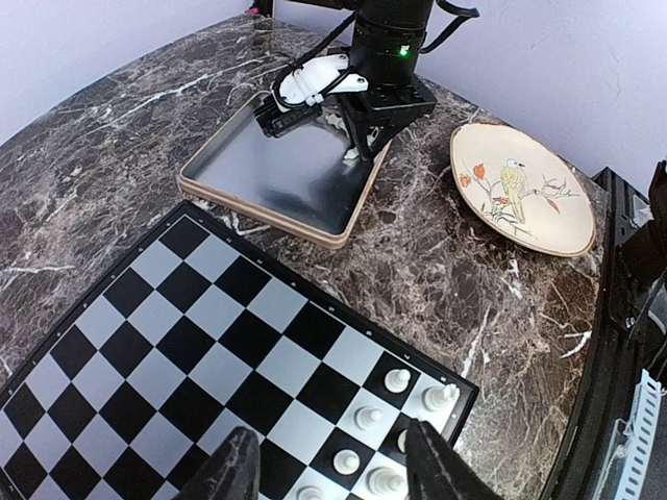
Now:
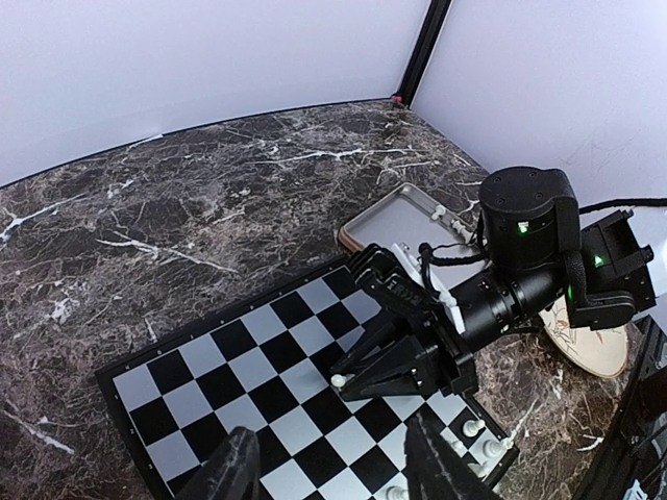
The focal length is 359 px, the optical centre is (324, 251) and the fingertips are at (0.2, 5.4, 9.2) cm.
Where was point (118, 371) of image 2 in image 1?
out of view
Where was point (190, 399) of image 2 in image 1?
[48, 437]
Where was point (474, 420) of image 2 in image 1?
[400, 367]
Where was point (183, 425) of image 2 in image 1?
[50, 468]
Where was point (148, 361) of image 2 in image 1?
[4, 405]
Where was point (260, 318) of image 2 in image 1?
[95, 315]
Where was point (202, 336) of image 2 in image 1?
[43, 359]
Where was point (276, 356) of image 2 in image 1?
[119, 357]
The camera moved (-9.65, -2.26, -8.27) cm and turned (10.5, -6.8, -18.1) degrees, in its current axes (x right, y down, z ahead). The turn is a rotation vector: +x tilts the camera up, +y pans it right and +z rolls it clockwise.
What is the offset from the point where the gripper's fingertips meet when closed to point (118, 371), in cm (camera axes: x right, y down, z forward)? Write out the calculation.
Match in image 1: out of view, so can't triangulate
Estimated depth ~ 25.4 cm
Right of the camera ~ -17.2 cm
Down from the camera ~ 10.0 cm
Offset = (right, down, depth) - fingertips = (-17.2, 10.0, 25.4) - (0.2, 5.4, 9.2) = (-17.4, 4.6, 16.2) cm
If I closed now, would that point be between the fingertips? no
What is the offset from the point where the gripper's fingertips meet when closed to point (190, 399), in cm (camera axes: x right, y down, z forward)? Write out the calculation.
Match in image 1: (48, 437)
Lens distortion: too large to triangulate
Estimated depth ~ 25.6 cm
Right of the camera ~ -10.7 cm
Down from the camera ~ 11.8 cm
Offset = (right, down, depth) - fingertips = (-10.7, 11.8, 25.6) - (0.2, 5.4, 9.2) = (-10.9, 6.4, 16.4) cm
If I closed now, would that point be between the fingertips? no
